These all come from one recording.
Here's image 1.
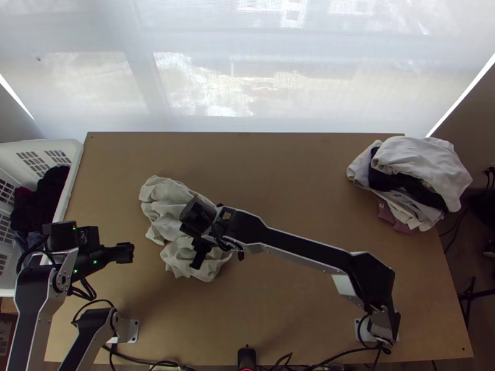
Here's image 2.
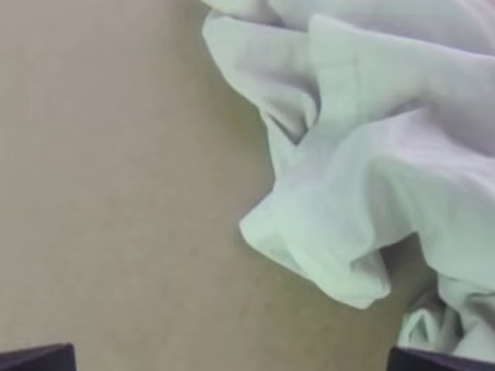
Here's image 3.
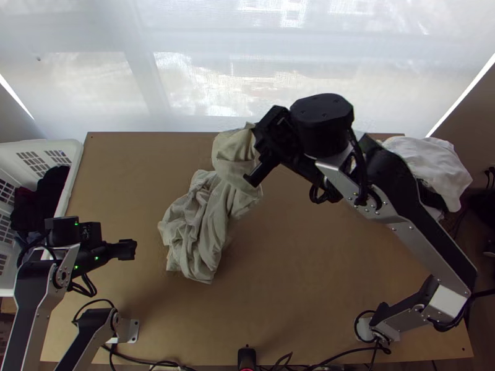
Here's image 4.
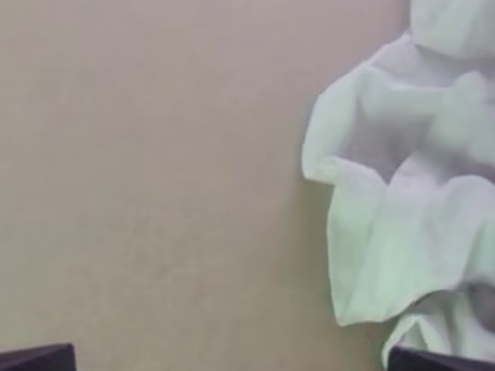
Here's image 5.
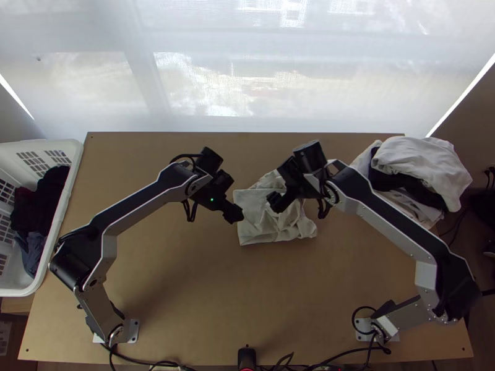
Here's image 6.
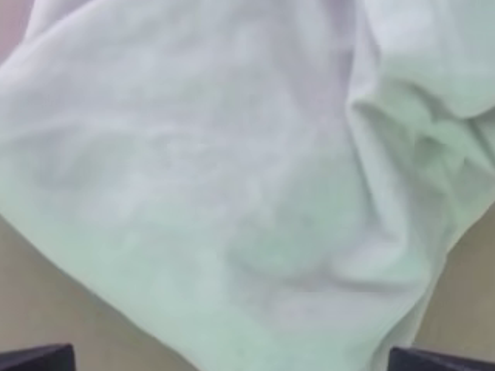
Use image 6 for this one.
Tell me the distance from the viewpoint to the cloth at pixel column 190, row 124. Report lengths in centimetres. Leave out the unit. 15.4
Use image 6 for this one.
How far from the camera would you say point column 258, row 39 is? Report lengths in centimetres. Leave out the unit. 16.7
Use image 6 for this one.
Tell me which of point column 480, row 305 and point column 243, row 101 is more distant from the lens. point column 480, row 305
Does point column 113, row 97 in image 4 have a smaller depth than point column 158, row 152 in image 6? No
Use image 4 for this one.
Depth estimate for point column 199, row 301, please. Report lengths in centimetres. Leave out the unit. 23.2
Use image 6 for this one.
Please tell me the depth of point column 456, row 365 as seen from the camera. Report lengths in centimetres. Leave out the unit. 8.1
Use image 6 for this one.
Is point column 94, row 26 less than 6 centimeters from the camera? No
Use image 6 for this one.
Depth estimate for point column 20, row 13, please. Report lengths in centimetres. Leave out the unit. 18.7
